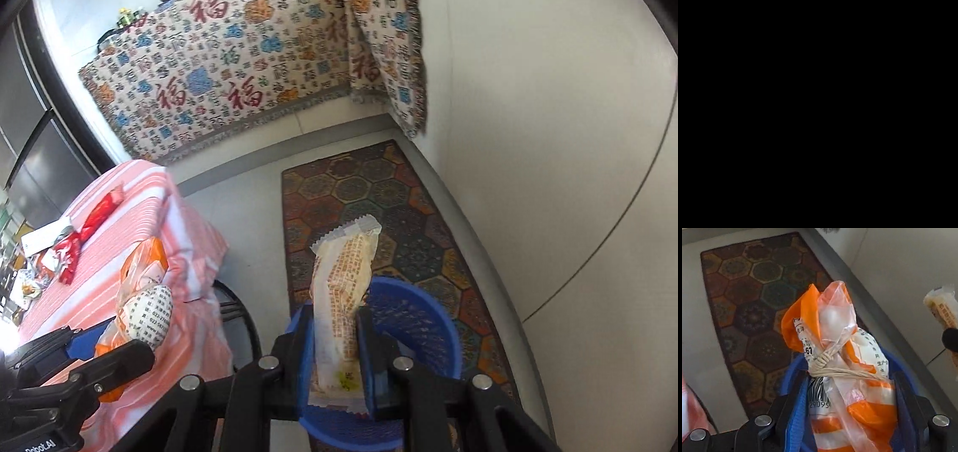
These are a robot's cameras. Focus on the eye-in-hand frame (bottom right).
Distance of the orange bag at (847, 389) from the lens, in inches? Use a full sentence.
The orange bag at (847, 389) is at a depth of 4 in.
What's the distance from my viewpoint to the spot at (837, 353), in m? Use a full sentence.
Measured from the camera, the spot at (837, 353) is 0.11 m away.
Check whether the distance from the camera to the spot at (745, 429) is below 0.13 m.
Yes
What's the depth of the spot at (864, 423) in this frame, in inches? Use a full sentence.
The spot at (864, 423) lies at roughly 4 in from the camera.
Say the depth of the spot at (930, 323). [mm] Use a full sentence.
Measured from the camera, the spot at (930, 323) is 545 mm away.
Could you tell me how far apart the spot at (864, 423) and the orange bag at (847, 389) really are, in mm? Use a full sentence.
Measured in 3D, the distance from the spot at (864, 423) to the orange bag at (847, 389) is 18 mm.
